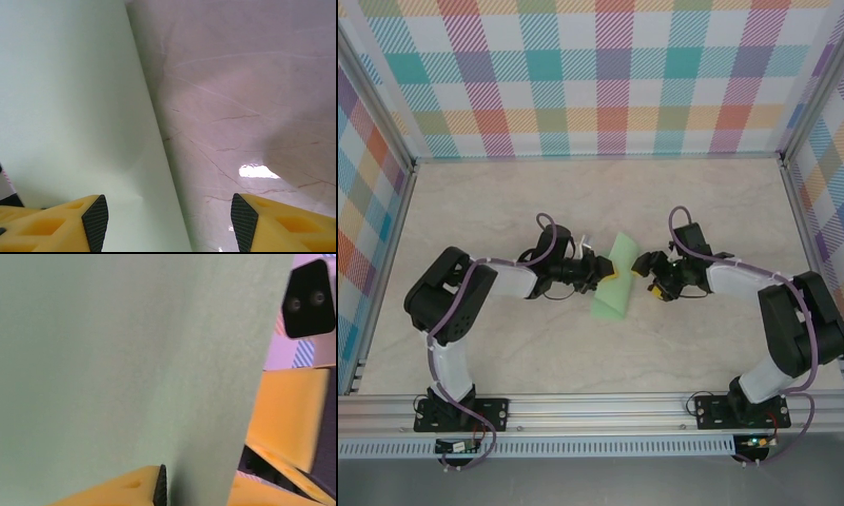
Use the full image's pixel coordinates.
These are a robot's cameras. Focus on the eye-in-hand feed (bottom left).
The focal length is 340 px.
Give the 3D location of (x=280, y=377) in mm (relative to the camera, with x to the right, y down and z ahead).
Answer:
(40, -1, 118)

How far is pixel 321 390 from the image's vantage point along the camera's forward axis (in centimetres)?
11.2

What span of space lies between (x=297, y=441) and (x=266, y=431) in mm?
11

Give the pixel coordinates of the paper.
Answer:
(77, 303)

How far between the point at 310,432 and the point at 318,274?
0.110 metres

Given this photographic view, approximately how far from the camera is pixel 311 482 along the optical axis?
4.55 inches

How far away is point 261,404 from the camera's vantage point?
119 millimetres

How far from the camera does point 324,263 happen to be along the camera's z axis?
0.577 ft

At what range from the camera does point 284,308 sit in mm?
210

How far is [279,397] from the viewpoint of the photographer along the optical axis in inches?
4.60

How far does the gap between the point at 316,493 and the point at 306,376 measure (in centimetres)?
4.7

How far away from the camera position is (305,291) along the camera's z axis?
7.56 inches

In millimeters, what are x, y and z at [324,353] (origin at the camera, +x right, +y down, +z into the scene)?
(94, -16, 199)

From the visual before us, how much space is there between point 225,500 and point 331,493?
0.237 feet

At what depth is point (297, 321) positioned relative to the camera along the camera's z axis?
0.201 metres
